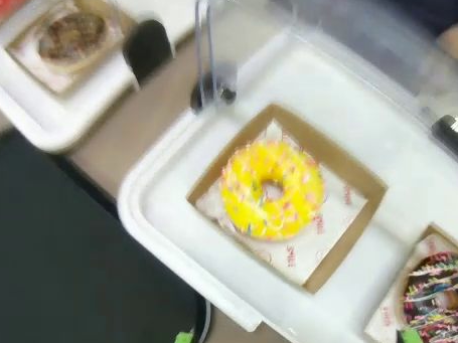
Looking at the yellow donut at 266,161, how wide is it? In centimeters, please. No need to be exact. In reality, the yellow donut at 266,161 is 9 centimeters wide.
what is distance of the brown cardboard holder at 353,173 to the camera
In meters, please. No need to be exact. The camera sees the brown cardboard holder at 353,173 at a depth of 0.35 meters.
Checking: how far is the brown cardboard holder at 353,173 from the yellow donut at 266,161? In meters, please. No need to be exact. From the brown cardboard holder at 353,173 to the yellow donut at 266,161 it is 0.09 meters.
